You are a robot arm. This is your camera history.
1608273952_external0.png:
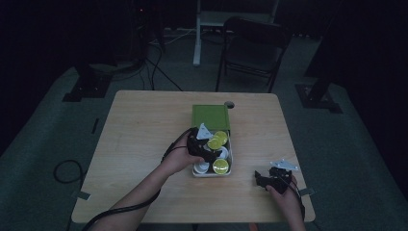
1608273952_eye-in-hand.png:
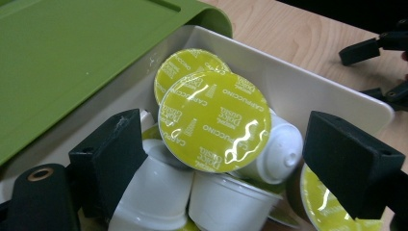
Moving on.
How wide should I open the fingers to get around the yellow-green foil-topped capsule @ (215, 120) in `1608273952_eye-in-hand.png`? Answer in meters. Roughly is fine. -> About 0.05 m.
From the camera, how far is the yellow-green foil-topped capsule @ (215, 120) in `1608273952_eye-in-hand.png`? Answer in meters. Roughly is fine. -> About 0.10 m.
